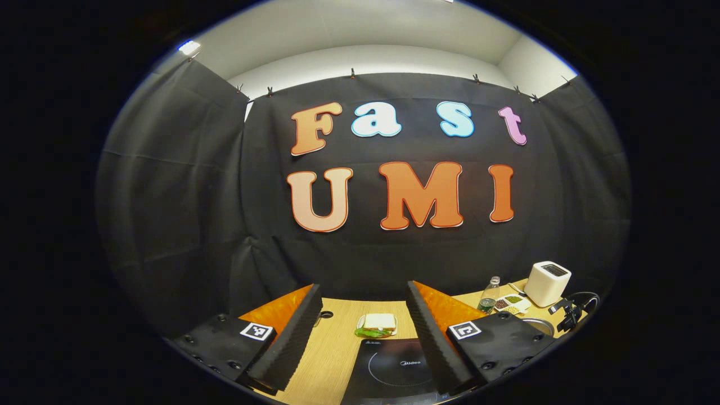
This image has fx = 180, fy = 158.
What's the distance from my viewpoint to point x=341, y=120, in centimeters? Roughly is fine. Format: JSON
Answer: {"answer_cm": 82}
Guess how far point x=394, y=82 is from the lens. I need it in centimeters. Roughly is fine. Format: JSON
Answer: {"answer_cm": 77}
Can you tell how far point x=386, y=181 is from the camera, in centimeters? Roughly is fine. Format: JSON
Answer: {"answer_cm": 76}
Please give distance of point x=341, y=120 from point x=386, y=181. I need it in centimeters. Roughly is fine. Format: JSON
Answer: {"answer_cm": 43}
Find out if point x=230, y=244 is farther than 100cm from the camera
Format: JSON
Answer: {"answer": false}
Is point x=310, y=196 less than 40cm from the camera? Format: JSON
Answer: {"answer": false}
